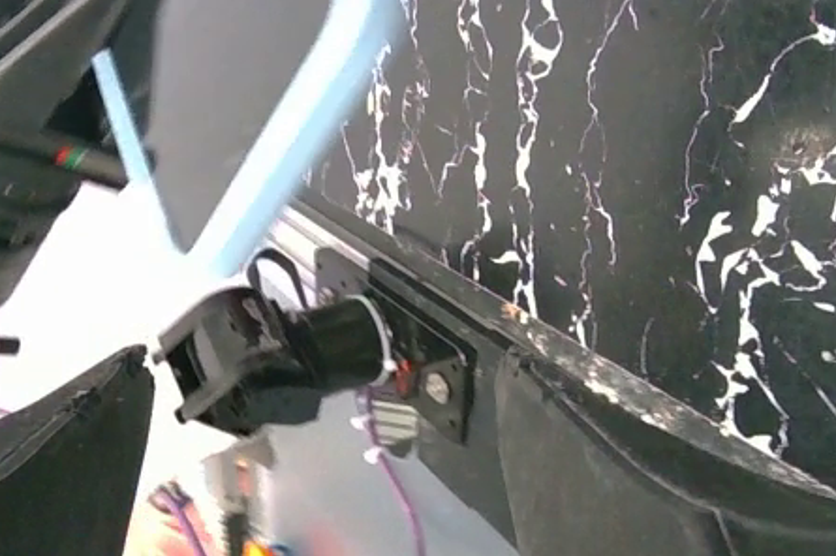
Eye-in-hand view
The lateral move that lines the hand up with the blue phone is 0.9cm left.
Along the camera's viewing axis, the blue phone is 13.9cm out.
